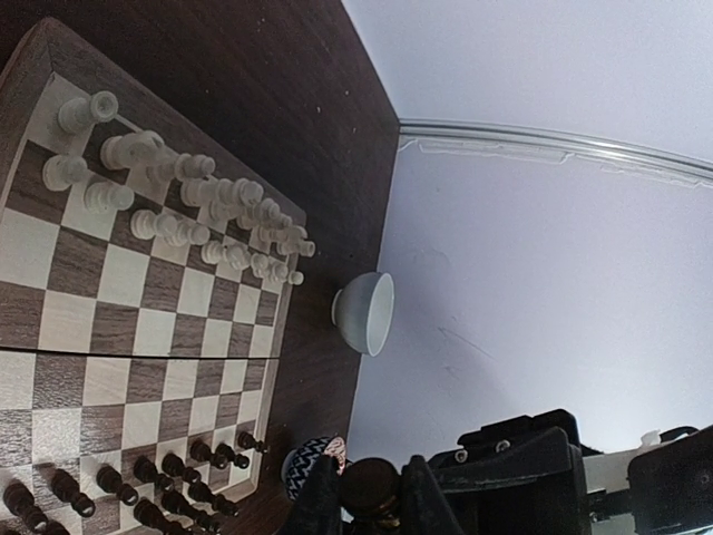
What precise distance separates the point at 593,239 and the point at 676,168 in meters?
0.28

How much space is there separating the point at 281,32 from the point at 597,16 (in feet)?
1.31

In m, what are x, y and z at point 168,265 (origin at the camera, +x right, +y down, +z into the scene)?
(-0.118, -0.007, 0.204)

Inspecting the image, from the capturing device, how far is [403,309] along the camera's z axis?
0.74 metres

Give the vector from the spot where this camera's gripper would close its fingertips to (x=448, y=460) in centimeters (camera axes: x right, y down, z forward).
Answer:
(3.5, 2.8, 5.7)

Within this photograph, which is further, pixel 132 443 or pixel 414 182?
pixel 414 182

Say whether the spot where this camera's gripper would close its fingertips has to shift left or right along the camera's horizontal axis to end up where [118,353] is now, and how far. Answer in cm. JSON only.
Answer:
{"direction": "left", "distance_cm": 13.7}

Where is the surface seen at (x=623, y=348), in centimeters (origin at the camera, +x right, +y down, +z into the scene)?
(49.7, 13.6, 60.3)

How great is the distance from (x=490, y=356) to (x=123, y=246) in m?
0.65

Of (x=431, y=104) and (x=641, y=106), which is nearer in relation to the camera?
(x=641, y=106)

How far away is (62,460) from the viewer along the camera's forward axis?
133 mm

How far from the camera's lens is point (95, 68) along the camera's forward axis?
128 mm

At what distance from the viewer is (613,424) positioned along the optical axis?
58.5 centimetres

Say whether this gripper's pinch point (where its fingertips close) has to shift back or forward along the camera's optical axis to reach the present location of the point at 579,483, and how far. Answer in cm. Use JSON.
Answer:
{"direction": "forward", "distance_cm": 3.2}

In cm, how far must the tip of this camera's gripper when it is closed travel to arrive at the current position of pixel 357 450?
69.8

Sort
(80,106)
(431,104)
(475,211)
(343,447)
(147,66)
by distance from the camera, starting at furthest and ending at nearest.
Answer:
(475,211) > (431,104) > (343,447) > (147,66) > (80,106)

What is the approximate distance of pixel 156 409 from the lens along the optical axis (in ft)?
0.66

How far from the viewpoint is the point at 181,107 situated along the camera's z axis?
0.21 m

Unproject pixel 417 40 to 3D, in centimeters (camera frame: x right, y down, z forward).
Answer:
(7.7, -36.2, 49.2)

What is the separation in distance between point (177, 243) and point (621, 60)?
0.61m

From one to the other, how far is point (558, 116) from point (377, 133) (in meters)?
0.36

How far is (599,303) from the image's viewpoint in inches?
24.84

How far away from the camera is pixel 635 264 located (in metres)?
0.62

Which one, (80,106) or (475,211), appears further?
(475,211)

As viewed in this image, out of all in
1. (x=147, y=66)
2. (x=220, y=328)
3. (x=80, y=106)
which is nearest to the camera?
(x=80, y=106)

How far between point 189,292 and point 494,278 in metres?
0.60

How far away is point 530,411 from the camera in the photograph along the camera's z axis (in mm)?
641
